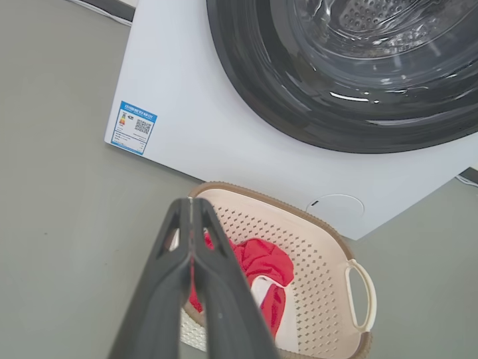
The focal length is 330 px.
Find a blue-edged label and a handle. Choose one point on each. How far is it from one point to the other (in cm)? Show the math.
Blue-edged label: pixel (136, 120), depth ≈ 66.4 cm
Handle: pixel (354, 264), depth ≈ 54.6 cm
Gap in the image plane ≈ 47.1 cm
Depth gap = 66.4 - 54.6 = 11.8 cm
Total distance = √(gap in the image plane² + depth gap²) = √(47.1² + 11.8²) = 48.6 cm
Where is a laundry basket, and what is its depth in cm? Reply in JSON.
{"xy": [334, 340], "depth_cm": 50.5}
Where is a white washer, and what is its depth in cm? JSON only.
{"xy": [184, 121], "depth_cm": 64.1}
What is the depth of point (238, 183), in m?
0.734
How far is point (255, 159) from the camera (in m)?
0.678
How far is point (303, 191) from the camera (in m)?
0.716
